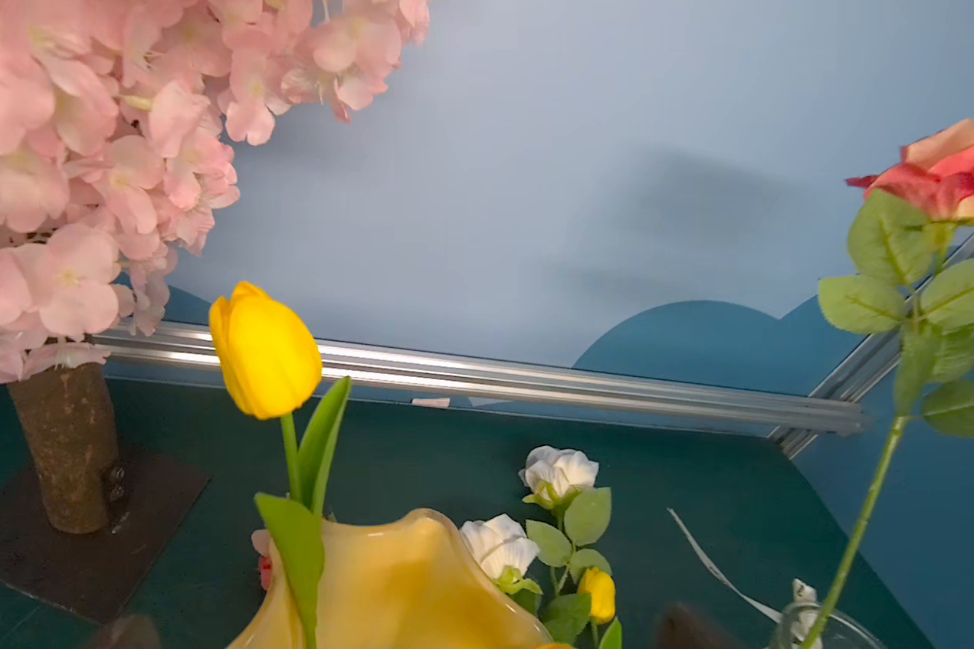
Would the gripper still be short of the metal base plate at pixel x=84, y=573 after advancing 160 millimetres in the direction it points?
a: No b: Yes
b

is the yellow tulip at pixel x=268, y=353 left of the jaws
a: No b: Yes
b

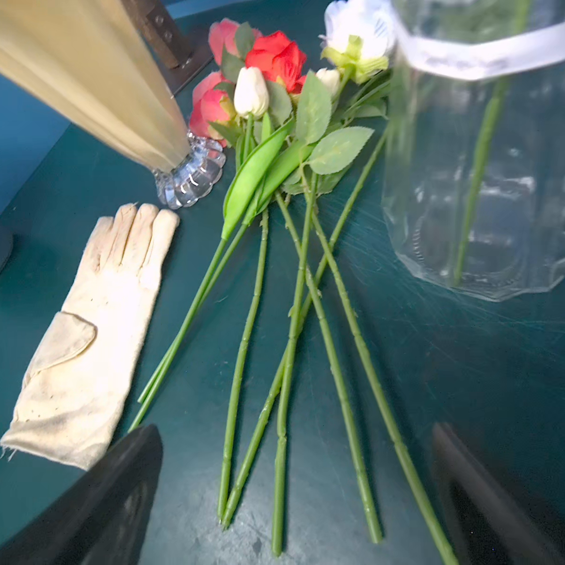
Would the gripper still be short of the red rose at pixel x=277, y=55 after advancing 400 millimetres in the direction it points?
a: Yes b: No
b

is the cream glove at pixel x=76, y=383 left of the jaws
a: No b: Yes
b

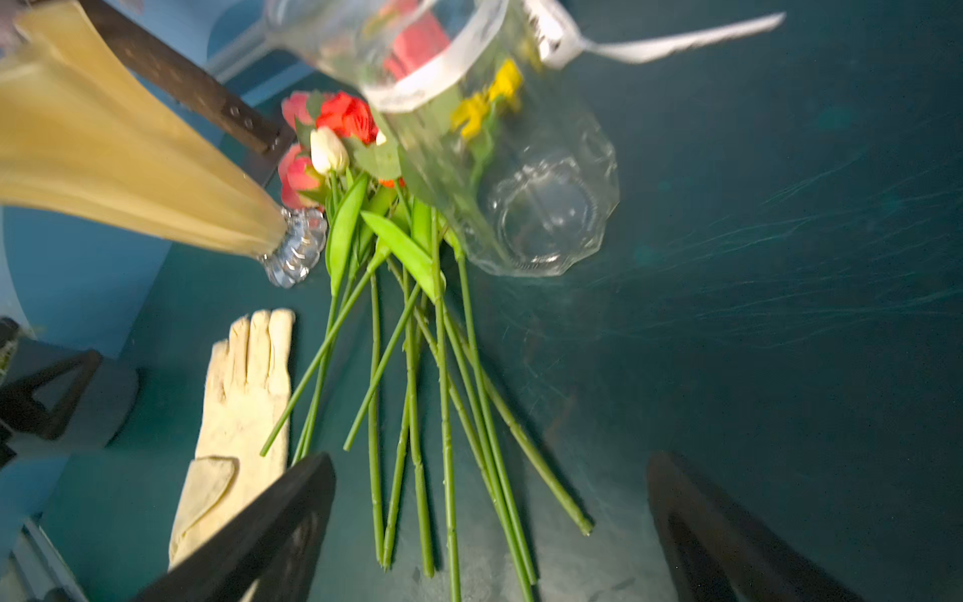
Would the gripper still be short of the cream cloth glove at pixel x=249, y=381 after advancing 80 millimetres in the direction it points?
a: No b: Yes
b

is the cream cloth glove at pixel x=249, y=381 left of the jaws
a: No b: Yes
b

